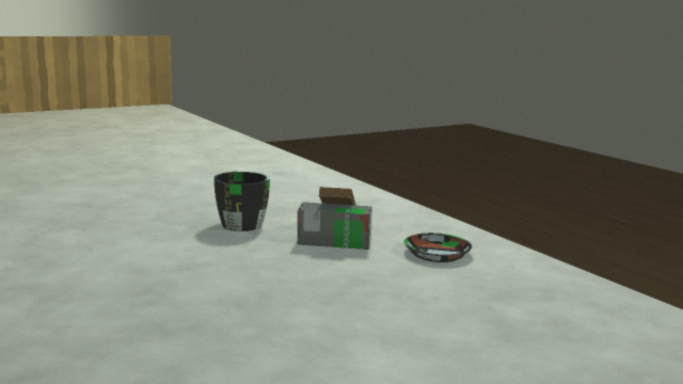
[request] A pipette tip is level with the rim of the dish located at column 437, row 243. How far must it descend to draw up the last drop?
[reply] 1.1 centimetres
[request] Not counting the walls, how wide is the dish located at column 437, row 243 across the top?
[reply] 7.7 centimetres
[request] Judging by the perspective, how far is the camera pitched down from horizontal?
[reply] 15 degrees
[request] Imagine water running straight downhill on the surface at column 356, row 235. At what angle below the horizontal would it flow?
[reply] 90 degrees
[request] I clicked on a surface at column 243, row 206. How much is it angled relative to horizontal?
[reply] 82 degrees
